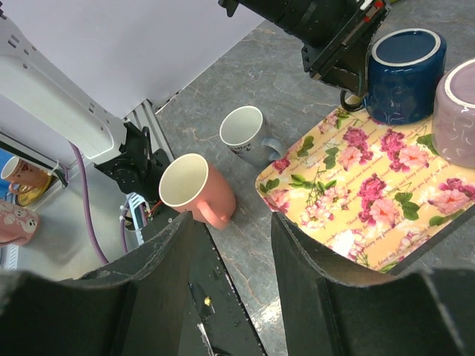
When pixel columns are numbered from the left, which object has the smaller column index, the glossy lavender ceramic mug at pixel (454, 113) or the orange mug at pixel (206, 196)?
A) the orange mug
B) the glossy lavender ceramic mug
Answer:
A
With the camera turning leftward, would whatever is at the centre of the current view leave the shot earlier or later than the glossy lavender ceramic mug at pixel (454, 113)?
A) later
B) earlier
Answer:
A
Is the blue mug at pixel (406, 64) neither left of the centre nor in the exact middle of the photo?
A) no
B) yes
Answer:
B
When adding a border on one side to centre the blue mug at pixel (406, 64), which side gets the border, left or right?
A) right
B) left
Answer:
A
